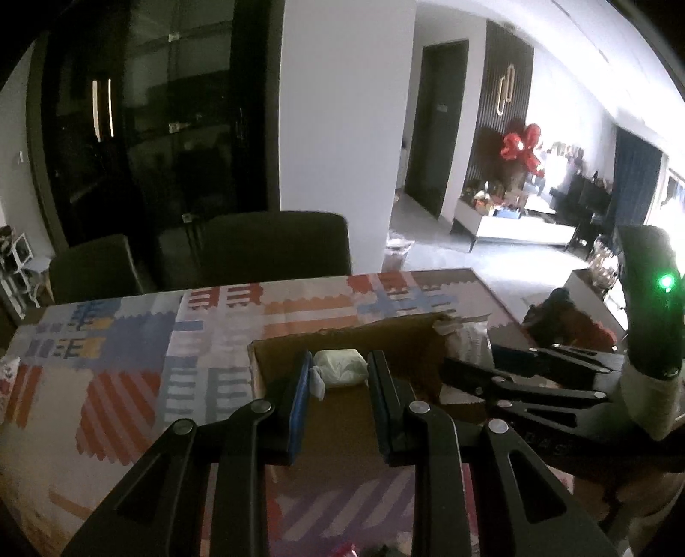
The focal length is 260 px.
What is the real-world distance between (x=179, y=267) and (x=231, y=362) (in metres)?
1.315

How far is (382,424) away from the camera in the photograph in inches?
3.04

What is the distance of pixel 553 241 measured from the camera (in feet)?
7.843

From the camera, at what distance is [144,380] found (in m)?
0.345

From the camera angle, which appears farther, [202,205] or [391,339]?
[202,205]

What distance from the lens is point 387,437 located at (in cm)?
7.1

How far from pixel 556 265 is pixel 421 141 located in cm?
224.0

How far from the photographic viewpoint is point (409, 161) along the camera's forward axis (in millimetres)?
3147

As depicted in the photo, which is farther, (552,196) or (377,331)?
(552,196)

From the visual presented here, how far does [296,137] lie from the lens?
102.1 cm

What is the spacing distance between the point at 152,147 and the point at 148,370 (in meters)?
1.180

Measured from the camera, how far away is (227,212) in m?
1.264

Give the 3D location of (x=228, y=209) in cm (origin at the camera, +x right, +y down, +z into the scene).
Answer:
(-58.3, -43.1, 125.5)

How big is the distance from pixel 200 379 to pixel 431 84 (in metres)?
3.495

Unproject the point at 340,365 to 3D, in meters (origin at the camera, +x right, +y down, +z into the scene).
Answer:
(0.000, 0.038, 0.133)

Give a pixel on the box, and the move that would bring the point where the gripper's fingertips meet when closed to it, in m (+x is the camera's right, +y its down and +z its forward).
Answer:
(403, 339), offset (0.078, 0.024, 0.182)

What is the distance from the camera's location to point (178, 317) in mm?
465

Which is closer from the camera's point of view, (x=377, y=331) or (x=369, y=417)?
(x=377, y=331)

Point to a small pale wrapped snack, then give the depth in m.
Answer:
(341, 369), 0.131 m
